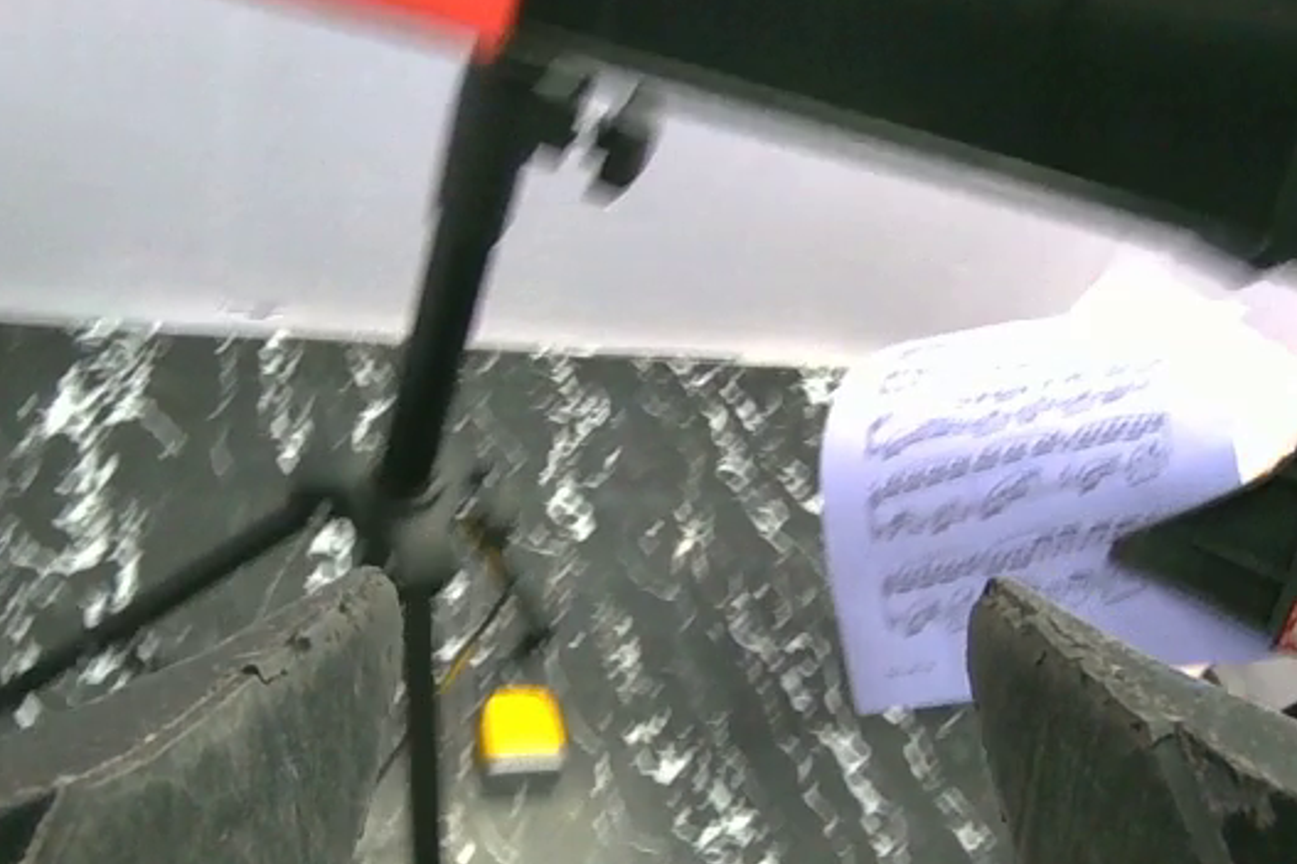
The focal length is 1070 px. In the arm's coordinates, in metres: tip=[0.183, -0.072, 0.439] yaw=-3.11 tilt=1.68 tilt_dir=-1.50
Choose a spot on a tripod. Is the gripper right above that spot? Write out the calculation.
Tripod: pixel (522, 94)
Where the gripper would land: below the picture
Offset right in the picture ≈ -0.038 m
Offset up in the picture ≈ 0.155 m
Picture right, in the arm's axes = (cos(yaw), sin(yaw)) = (cos(-3.11), sin(-3.11)) = (-1.000, -0.032)
Picture up, in the arm's axes = (-sin(yaw), cos(yaw)) = (0.032, -1.000)
Move = offset right × picture right + offset up × picture up = -0.038 × (-1.000, -0.032) + 0.155 × (0.032, -1.000) = (0.043, -0.154) m
Goal = tip + move = (0.183, -0.072) + (0.043, -0.154) = (0.226, -0.226) m
Distance to move = √(0.043² + (-0.154)²) = 0.160 m
Lined up (within 0.02 m)? 0.160 ≥ 0.02, so no
